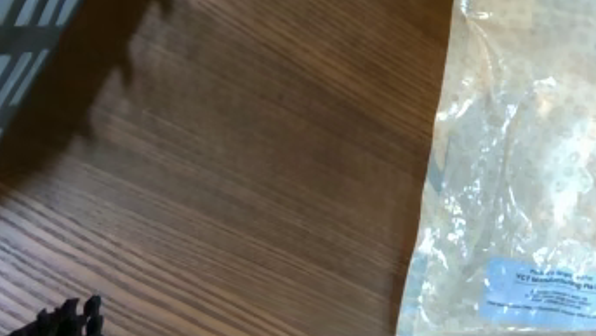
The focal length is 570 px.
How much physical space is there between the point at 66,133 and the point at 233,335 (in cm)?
13.3

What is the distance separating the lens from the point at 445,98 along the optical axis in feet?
0.926

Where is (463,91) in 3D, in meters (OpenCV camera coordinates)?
(0.084, -0.039, 0.277)

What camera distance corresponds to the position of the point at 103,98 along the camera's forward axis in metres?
0.284

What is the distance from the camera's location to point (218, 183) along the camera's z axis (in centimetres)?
29.4

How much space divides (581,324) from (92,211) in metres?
0.255

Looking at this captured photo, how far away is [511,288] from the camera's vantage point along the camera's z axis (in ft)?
0.924

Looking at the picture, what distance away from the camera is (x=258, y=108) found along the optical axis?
28.8 cm

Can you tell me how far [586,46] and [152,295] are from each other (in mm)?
256

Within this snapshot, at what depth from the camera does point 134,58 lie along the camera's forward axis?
0.922 ft

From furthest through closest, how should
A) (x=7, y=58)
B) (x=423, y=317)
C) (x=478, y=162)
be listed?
1. (x=423, y=317)
2. (x=478, y=162)
3. (x=7, y=58)

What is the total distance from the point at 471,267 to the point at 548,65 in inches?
4.38

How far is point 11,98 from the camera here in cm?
24.0

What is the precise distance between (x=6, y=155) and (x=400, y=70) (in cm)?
19.7

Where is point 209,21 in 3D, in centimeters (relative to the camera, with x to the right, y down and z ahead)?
(-4.2, -7.1, 27.9)

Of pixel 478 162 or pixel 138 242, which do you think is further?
pixel 138 242

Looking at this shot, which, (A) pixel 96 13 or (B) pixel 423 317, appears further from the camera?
(B) pixel 423 317

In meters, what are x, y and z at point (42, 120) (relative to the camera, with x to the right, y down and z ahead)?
(-0.121, -0.023, 0.285)

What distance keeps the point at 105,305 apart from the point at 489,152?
20.9 centimetres

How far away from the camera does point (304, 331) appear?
31.0 centimetres

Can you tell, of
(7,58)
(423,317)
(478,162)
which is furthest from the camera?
(423,317)

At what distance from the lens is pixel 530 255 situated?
0.921ft
